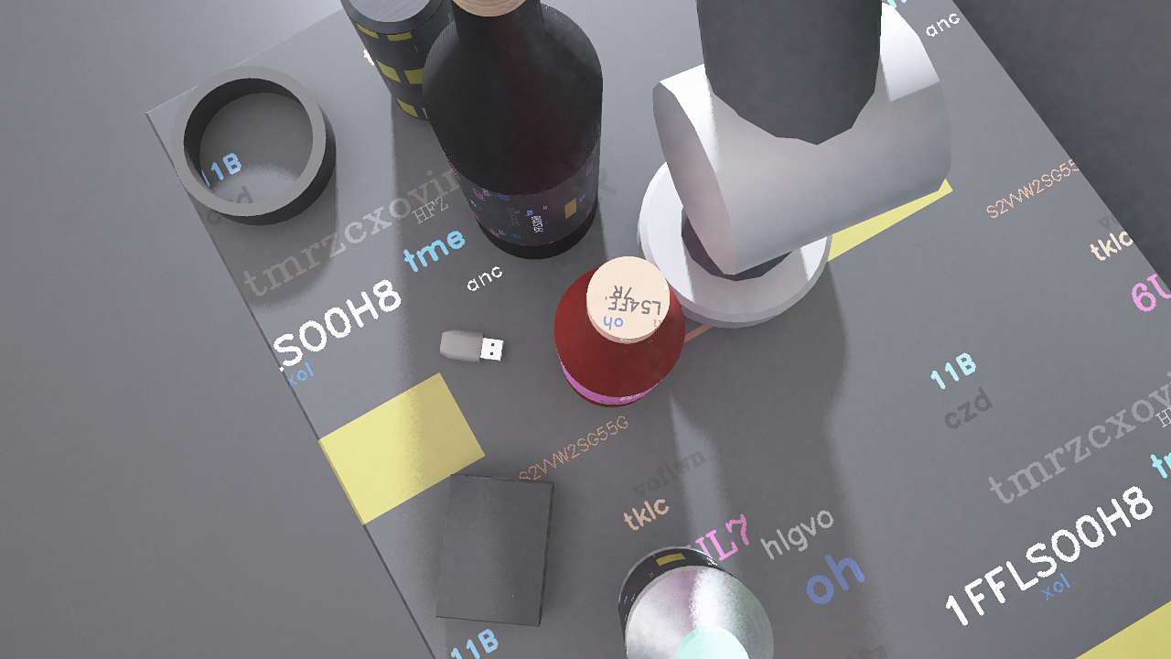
Query: Which sits in front relative to the camera, the bottle seen at (618, 331) or the box seen at (495, 549)?
Result: The bottle
Query: Please compare the plug seen at (470, 346) and point (468, 183) and say which is nearer to the camera.
Result: Point (468, 183)
Query: Do you think point (457, 176) or point (200, 208) is closer to the camera?
Result: Point (457, 176)
Query: Tell me the distance between point (468, 183) and the box seen at (495, 549).
Result: 207 mm
Query: For the log: distance between the bottle seen at (618, 331) and the plug seen at (470, 346)?
Result: 237 mm
Query: Give me the depth of point (838, 541).
Result: 570 mm
Query: Depth to point (530, 487), please.
Result: 541 mm
Query: For this image, determine the depth of point (507, 229).
Result: 516 mm
